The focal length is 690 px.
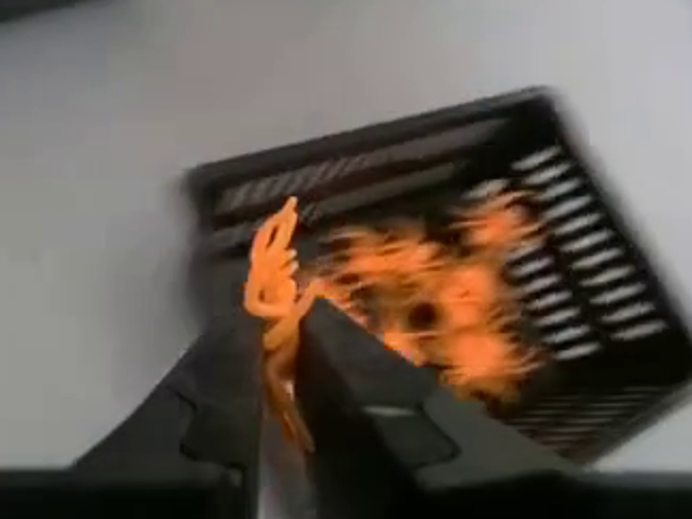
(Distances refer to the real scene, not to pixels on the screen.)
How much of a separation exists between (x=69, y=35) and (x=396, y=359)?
0.686 ft

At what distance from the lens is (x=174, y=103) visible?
9.86 inches

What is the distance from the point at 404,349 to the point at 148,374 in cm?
9.2

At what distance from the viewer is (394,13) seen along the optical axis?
0.329 m

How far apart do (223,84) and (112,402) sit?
0.427 feet

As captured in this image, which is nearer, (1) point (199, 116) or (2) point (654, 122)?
(1) point (199, 116)

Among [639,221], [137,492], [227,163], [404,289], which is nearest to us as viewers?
[137,492]

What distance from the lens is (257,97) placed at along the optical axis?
0.271 m

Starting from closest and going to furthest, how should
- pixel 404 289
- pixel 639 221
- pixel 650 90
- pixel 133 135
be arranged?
pixel 133 135
pixel 404 289
pixel 639 221
pixel 650 90

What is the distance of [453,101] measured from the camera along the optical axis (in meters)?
0.326

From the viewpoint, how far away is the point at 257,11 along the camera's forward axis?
28.7 centimetres

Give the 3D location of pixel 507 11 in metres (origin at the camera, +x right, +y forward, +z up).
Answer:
(0.081, 0.371, 0.128)

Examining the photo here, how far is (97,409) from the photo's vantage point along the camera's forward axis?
19.9 centimetres

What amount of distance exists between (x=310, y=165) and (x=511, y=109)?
0.088 meters

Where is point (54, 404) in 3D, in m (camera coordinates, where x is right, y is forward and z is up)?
(-0.085, 0.193, -0.043)

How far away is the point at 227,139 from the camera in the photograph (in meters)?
0.256

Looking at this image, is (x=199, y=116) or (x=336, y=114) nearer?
(x=199, y=116)

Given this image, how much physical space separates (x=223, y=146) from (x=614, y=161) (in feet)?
0.673

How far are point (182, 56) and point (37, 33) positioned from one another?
0.182ft

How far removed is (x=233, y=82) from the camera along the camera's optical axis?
0.268 m

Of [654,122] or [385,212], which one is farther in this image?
[654,122]

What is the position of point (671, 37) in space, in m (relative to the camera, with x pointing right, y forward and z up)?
(0.185, 0.436, 0.130)

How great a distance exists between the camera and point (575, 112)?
36.5 centimetres
